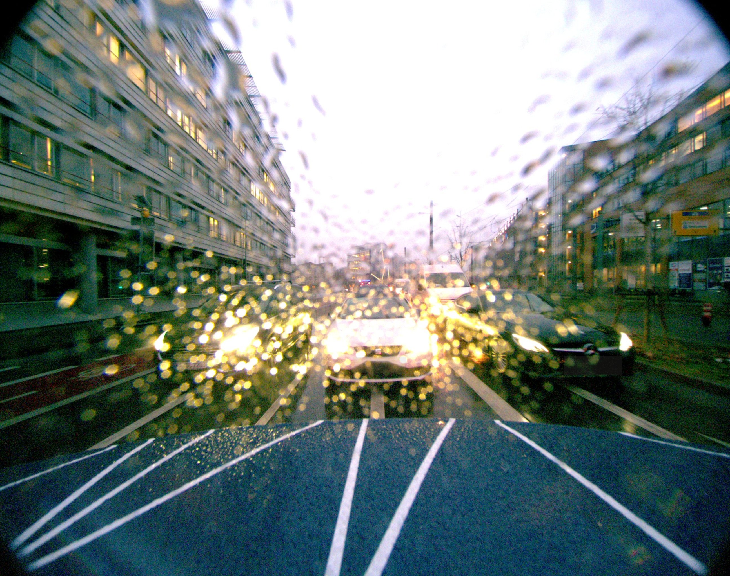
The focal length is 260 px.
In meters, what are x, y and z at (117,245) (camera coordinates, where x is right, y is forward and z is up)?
(-13.24, 13.65, 2.41)

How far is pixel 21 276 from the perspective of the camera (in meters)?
9.68

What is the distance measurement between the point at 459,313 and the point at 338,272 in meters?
68.5

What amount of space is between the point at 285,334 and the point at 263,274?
32.3 metres

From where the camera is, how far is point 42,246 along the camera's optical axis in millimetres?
10206

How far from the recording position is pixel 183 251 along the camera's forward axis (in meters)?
18.4

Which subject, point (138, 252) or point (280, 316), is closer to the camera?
point (280, 316)

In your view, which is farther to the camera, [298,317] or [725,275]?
[725,275]

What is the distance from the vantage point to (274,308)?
541 cm

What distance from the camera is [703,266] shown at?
2924cm

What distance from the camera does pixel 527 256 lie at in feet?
226

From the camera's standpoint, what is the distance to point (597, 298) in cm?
2115

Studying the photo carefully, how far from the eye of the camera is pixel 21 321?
9.20 meters

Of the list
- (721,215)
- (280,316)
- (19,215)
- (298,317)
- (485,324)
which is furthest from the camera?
(721,215)

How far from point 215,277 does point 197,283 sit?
6272 millimetres

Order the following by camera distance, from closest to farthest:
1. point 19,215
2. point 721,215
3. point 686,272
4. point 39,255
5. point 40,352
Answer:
point 40,352, point 19,215, point 39,255, point 721,215, point 686,272

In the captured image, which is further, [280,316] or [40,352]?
[40,352]

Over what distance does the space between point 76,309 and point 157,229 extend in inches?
220

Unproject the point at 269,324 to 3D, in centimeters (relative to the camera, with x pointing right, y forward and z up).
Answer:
(-189, 498, -65)

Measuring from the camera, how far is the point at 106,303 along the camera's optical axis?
12.7 metres

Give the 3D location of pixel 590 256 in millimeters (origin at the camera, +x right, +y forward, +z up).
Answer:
(42702, 48947, 6532)

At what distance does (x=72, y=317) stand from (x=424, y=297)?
48.8 ft

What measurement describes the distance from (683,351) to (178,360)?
35.7 feet
